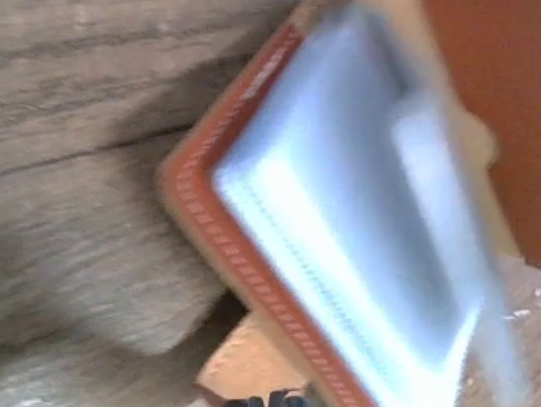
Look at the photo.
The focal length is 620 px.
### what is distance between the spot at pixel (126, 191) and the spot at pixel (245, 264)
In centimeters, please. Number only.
2.8

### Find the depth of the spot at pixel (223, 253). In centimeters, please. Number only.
12.1

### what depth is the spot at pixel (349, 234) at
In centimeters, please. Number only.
13.2

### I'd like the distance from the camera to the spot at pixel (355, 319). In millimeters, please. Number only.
135

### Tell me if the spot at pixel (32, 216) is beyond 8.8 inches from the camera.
No.

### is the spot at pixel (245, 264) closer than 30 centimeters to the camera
Yes.

